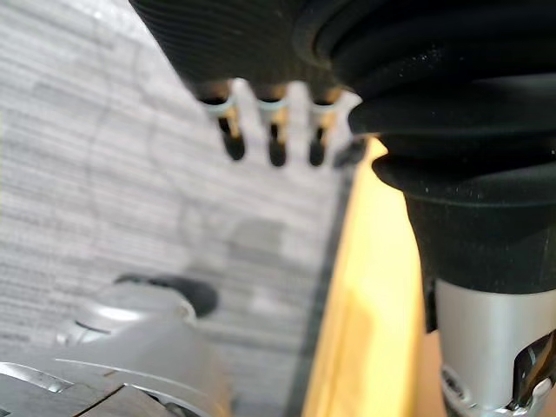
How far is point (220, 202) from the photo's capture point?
0.567 m

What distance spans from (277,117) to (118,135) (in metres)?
0.492

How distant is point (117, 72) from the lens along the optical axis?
21.27 inches

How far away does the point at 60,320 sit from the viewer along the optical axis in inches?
17.56

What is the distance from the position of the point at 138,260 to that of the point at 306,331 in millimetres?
382

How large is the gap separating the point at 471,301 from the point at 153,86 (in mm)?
665

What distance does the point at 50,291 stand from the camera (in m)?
0.448

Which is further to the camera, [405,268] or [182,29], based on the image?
[405,268]

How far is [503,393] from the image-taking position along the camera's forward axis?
0.216ft

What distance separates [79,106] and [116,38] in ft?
0.561

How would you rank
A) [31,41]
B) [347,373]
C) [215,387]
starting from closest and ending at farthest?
[215,387], [347,373], [31,41]

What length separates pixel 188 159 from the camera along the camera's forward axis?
55.9 centimetres

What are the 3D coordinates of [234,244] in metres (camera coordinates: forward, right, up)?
(0.563, -0.111, -0.061)

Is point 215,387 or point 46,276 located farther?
point 46,276

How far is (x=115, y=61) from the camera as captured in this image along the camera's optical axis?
54.3 centimetres

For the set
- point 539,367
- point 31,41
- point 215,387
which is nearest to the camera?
point 539,367

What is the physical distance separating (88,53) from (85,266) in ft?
1.394

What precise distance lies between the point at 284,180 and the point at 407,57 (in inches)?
22.84

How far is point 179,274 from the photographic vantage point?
20.43 inches

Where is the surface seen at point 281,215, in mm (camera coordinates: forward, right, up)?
(610, -11, 1)

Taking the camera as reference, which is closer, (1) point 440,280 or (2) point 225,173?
(1) point 440,280

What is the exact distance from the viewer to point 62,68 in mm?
509

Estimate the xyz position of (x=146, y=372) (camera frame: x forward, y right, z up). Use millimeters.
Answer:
(159, -84, -94)
